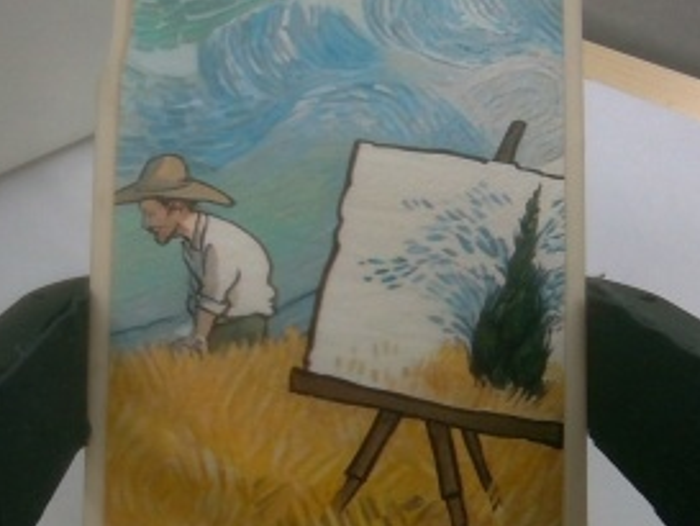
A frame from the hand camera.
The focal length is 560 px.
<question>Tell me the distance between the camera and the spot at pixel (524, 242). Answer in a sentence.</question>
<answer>The picture puts the spot at pixel (524, 242) at a depth of 80 millimeters.</answer>
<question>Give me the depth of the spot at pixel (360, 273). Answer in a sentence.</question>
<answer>The estimated depth of the spot at pixel (360, 273) from the camera is 77 millimeters.</answer>
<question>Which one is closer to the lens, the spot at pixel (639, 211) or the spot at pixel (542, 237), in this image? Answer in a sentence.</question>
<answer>Between the spot at pixel (542, 237) and the spot at pixel (639, 211), the nearer to the camera turns out to be the spot at pixel (542, 237).</answer>
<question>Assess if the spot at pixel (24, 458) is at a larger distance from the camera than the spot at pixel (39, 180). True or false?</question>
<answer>False</answer>
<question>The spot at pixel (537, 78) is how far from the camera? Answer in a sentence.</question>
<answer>Relative to the camera, the spot at pixel (537, 78) sits at a depth of 82 millimeters.</answer>
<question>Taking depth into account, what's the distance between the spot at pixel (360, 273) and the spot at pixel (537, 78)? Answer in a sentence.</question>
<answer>Between the spot at pixel (360, 273) and the spot at pixel (537, 78), the distance is 37 millimeters.</answer>
